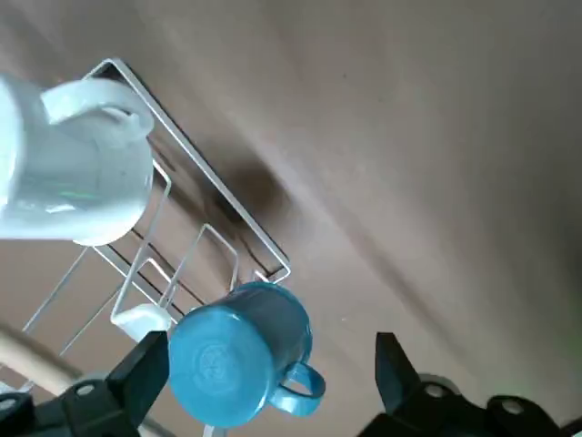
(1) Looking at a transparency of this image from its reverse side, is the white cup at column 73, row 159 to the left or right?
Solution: Right
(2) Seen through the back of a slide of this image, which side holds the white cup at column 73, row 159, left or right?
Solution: Right
